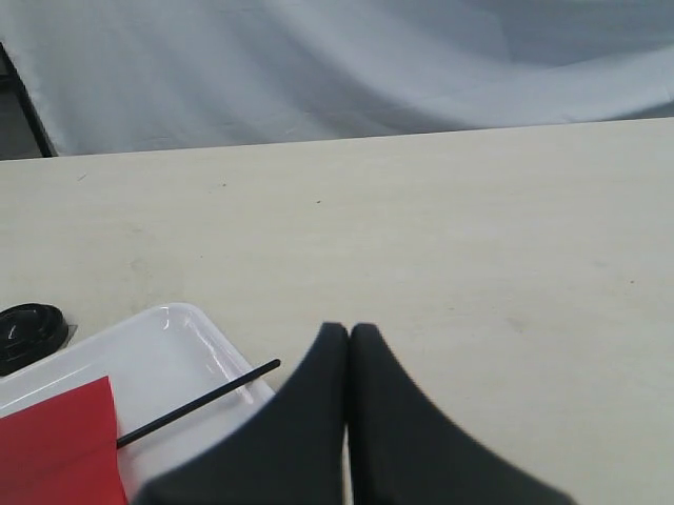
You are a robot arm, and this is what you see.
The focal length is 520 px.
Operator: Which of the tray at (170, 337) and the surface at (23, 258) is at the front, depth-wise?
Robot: That's the tray at (170, 337).
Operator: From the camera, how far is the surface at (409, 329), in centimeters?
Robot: Close to 38.7 cm.
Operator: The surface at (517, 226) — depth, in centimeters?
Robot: I'd estimate 48.9 cm.
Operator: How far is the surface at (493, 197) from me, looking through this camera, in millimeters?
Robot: Roughly 538 mm.
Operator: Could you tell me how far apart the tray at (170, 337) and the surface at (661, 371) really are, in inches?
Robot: It's about 13.5 in.
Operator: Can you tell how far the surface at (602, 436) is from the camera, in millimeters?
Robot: 305 mm or so.
